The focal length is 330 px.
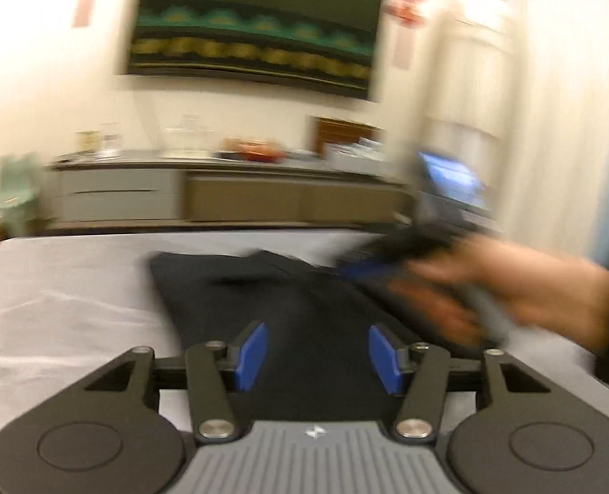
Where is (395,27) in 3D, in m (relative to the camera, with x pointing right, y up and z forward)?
(0.588, 1.458, 1.812)

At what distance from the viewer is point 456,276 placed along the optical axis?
26.4 centimetres

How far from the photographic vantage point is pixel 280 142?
1.888 metres

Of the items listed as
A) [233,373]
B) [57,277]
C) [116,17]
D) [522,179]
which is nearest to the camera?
[233,373]

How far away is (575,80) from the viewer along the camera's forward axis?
4.307 ft

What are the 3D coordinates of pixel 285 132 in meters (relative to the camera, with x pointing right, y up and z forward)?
(-0.113, 0.669, 1.877)

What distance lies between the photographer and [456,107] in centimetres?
178.3

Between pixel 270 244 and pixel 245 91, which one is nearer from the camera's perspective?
pixel 270 244

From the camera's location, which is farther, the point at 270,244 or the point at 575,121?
the point at 575,121

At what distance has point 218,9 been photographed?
1.356 m

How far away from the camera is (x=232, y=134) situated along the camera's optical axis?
176.5 centimetres

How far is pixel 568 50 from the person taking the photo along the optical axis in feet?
4.202

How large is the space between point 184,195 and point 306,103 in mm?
916

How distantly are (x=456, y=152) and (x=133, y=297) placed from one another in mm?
2010

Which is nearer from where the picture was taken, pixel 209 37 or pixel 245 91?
pixel 209 37

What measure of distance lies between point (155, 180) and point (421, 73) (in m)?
1.851

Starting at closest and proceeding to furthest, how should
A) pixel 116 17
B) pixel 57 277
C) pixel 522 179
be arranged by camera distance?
pixel 57 277
pixel 116 17
pixel 522 179

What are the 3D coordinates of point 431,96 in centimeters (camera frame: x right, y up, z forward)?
(90.1, 108.8, 212.4)

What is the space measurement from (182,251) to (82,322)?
231 mm

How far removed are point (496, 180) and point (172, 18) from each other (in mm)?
2190

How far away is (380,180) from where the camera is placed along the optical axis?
5.930 feet

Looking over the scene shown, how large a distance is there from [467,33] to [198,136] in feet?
5.618

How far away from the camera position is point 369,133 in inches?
80.23
